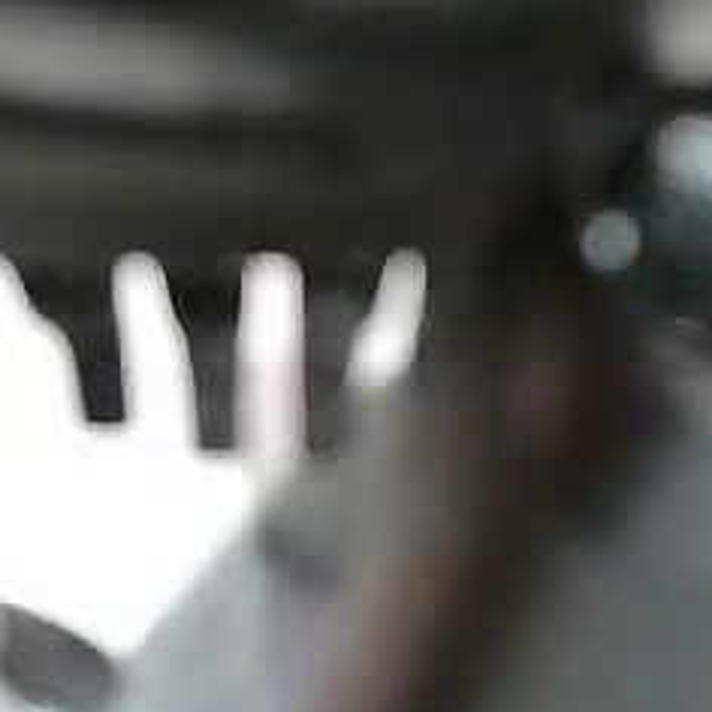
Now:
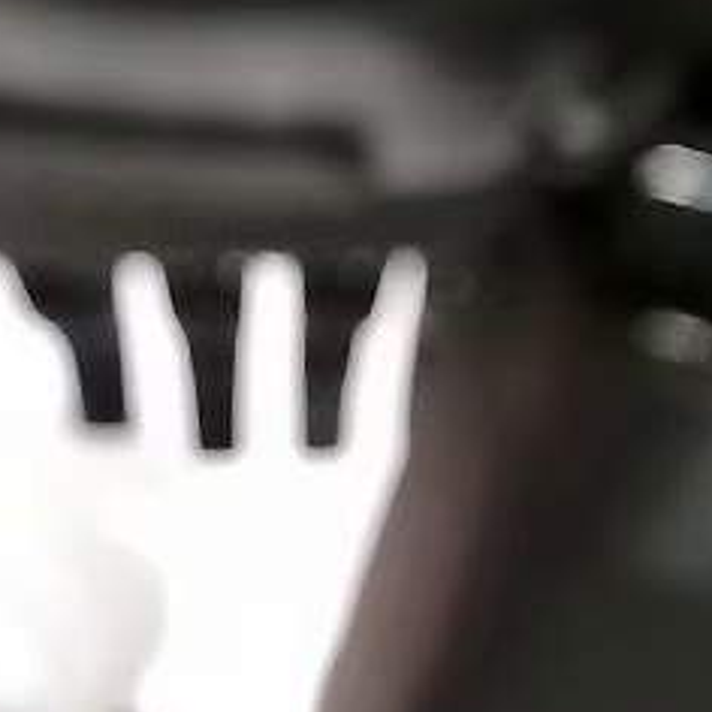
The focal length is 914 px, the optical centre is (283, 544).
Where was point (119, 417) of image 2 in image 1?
on the gripper
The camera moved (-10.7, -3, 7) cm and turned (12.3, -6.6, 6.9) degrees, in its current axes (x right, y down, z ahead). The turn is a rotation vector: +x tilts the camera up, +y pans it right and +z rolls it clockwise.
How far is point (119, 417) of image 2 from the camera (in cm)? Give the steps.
Same point in image 1: it moves with the camera, so can't triangulate
Depth ≈ 14.4 cm
